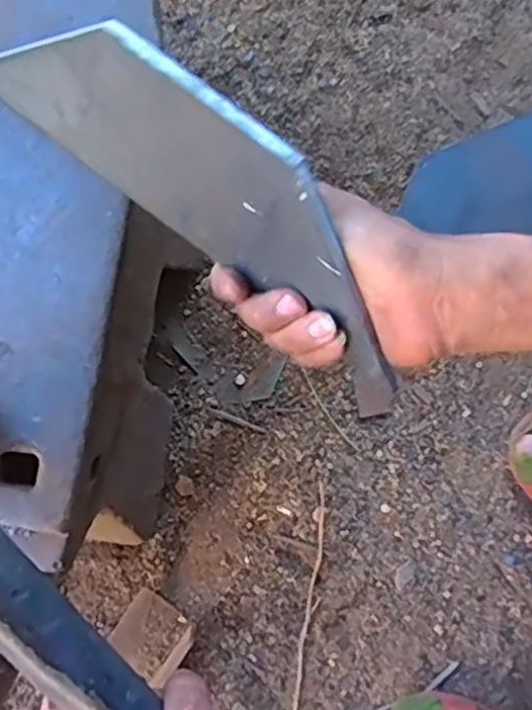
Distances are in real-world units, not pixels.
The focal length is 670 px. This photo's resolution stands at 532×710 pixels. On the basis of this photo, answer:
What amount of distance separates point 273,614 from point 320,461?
4.78 inches

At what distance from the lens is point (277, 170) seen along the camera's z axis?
27.1 centimetres

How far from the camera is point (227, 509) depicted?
540 millimetres

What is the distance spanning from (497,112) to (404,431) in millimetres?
279

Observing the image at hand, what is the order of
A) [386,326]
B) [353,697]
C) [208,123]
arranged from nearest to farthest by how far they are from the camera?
[208,123] < [386,326] < [353,697]

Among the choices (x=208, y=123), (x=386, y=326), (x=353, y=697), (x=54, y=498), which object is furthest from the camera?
(x=353, y=697)

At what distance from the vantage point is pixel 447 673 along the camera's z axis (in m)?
0.536

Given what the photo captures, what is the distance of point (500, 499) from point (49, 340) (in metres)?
0.375

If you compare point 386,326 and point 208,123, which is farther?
point 386,326

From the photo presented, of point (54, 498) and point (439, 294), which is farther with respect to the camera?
point (54, 498)

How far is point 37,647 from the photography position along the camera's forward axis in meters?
0.288

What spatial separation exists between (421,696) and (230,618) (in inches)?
5.99

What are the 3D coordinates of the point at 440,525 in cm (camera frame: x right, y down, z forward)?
(13.6, 13.2, 54.0)

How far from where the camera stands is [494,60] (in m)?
0.568

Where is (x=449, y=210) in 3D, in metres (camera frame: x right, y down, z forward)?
(0.147, -0.117, 0.540)

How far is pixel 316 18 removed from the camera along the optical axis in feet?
1.852

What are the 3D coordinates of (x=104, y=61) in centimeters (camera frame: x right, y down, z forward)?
(-7.0, -12.8, 28.1)

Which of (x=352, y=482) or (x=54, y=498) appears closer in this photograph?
(x=54, y=498)

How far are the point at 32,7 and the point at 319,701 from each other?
520mm

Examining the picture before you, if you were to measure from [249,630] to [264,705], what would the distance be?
5.5cm

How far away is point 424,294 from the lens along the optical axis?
298 mm

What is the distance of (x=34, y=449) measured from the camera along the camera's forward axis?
34.7 centimetres

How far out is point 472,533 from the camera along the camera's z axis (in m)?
0.542
